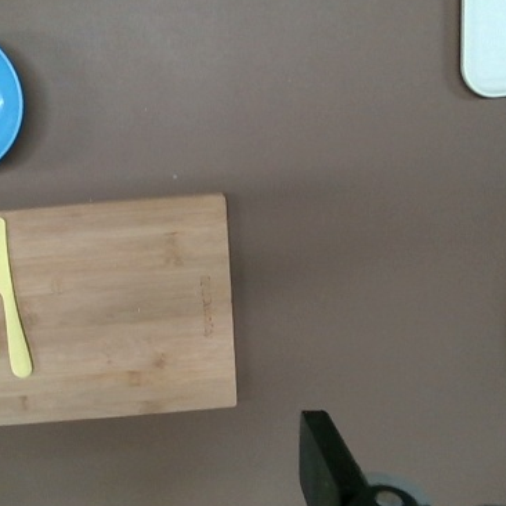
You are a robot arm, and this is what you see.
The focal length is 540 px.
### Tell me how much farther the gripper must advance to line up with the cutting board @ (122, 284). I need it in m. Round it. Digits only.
0.39

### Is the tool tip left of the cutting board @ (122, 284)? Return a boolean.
False

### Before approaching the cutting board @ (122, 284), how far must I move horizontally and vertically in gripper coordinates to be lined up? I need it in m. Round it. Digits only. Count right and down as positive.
-0.05, 0.04

